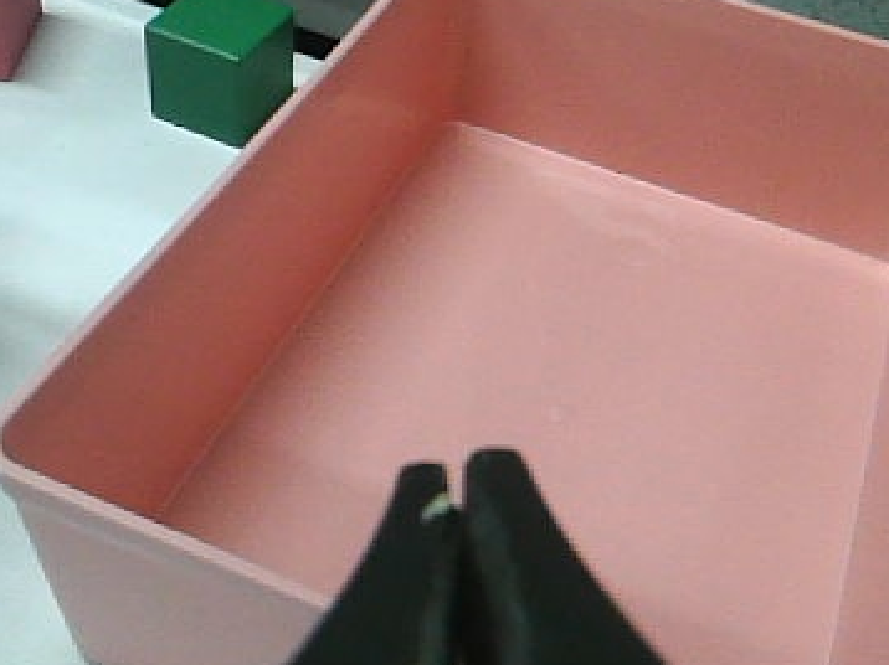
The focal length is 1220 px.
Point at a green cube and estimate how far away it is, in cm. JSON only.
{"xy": [222, 45], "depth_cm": 53.0}
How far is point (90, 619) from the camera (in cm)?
34.2
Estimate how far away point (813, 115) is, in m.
0.51
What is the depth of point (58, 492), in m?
0.30
